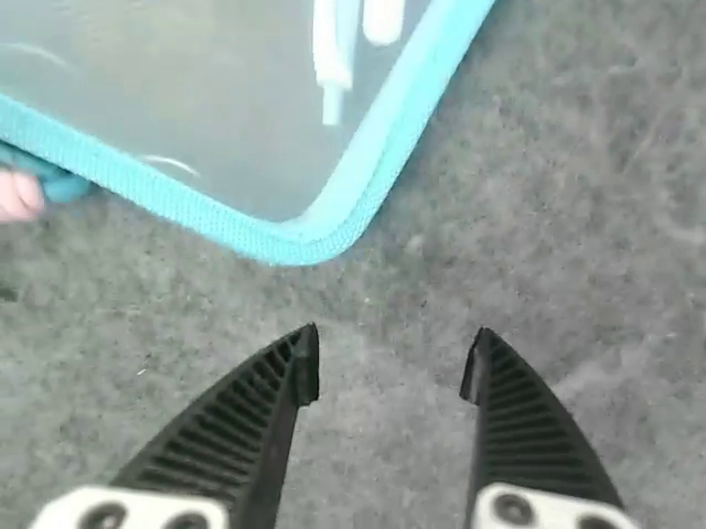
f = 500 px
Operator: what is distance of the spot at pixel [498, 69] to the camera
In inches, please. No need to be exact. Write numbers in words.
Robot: Six inches.
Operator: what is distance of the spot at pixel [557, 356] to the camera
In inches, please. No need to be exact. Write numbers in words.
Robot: Seven inches.
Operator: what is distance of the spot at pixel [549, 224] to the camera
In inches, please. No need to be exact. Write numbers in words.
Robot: Six inches.
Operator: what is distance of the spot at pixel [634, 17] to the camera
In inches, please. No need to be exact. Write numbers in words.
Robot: Six inches.
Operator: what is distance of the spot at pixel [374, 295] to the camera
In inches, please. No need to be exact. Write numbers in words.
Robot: Seven inches.
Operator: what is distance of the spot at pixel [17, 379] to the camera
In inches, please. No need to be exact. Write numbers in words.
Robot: Seven inches.
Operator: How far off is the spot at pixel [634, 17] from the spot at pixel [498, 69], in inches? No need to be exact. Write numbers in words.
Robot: Two inches.
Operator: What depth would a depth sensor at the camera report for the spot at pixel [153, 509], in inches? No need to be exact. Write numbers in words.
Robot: Three inches.
